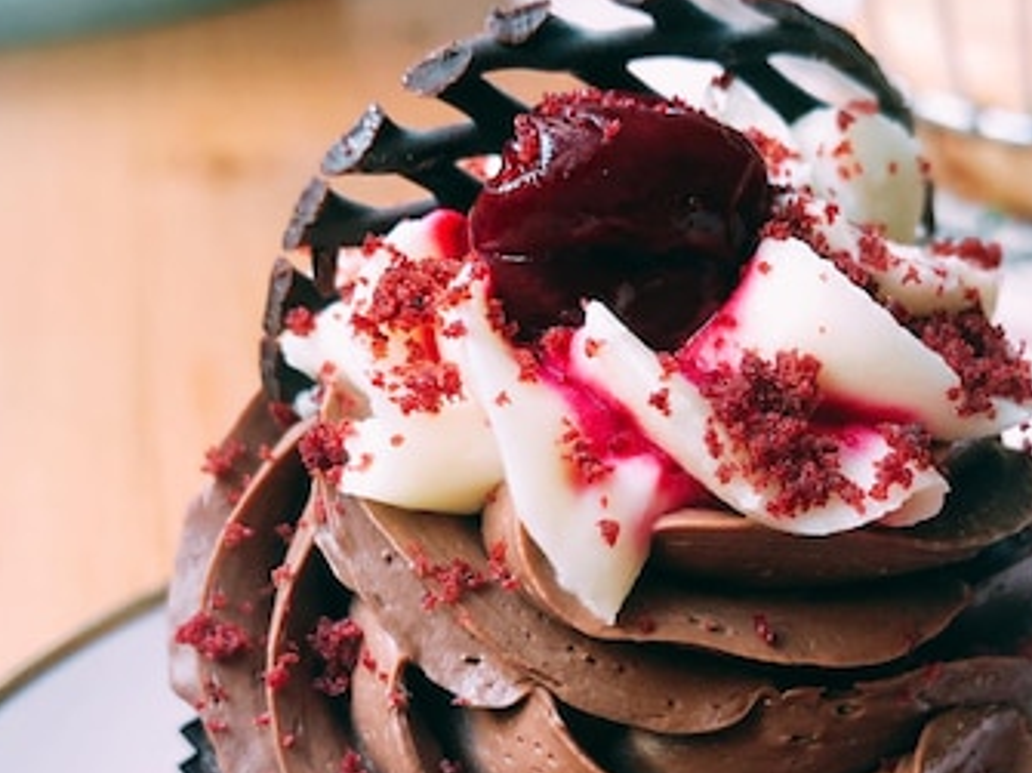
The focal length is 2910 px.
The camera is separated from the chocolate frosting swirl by 20 centimeters.
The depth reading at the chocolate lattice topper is 21 centimeters.
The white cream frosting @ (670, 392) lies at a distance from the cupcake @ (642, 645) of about 2 centimeters.
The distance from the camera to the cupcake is 20 centimeters.
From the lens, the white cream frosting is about 20 centimeters away.
